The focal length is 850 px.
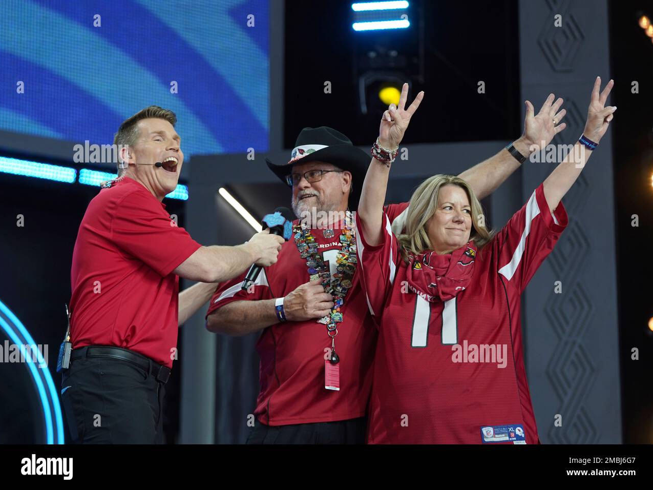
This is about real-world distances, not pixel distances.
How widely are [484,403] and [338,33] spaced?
11.5 ft

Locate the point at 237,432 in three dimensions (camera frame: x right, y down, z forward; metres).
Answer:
(-0.48, 1.01, 4.58)

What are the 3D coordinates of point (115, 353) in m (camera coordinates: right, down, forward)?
(-0.63, 0.33, 2.57)

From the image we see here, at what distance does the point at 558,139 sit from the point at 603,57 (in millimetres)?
459

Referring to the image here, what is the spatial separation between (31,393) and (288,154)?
1994 mm

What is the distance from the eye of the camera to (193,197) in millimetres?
4533

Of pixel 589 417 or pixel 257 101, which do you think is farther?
pixel 257 101

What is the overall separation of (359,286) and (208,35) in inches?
97.8

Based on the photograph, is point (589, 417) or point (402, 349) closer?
point (402, 349)

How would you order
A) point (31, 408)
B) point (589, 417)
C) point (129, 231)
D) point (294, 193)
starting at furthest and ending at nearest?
1. point (31, 408)
2. point (589, 417)
3. point (294, 193)
4. point (129, 231)

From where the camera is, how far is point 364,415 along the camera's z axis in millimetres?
3045

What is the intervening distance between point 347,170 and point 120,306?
1.13 meters

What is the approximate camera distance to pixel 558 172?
283 cm

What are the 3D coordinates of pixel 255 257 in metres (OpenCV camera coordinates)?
(-0.24, 0.04, 2.89)

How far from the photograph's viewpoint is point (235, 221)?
15.5 ft

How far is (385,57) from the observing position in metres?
5.08

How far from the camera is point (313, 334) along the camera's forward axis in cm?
311

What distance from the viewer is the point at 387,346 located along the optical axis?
2744 mm

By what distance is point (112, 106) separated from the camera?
494 centimetres

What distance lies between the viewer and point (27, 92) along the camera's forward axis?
4757 mm

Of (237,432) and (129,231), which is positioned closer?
(129,231)

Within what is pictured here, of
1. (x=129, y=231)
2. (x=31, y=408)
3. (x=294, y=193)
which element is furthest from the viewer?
(x=31, y=408)

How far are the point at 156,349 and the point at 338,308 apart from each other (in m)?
0.73
